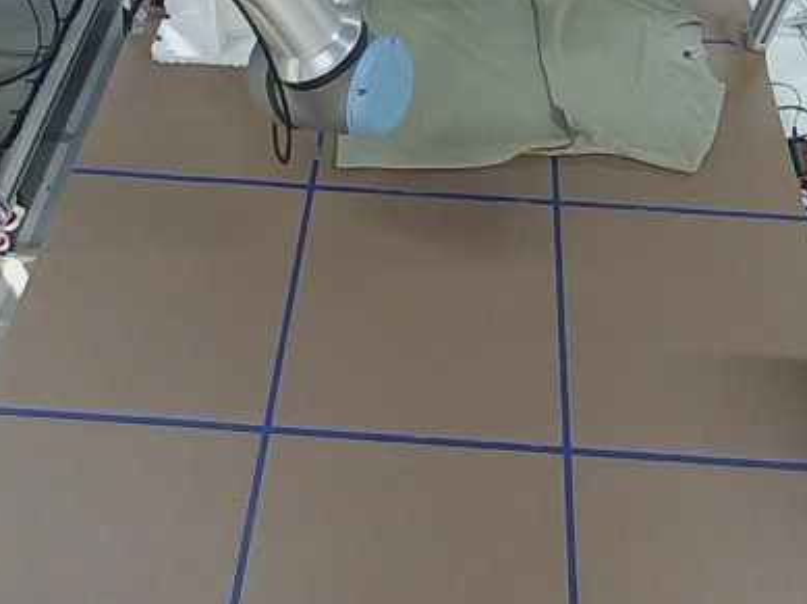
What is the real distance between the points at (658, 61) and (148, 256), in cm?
96.1
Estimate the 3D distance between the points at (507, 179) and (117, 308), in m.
0.637
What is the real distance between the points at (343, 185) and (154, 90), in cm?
40.9
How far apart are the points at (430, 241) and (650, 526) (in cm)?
49.9
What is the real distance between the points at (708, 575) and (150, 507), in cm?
69.0
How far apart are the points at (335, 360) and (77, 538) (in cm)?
38.5
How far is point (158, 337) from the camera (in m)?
1.100
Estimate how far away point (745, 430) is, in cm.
102.5
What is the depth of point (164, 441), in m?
1.012
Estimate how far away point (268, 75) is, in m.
0.908
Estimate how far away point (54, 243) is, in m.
1.188
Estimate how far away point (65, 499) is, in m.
0.971
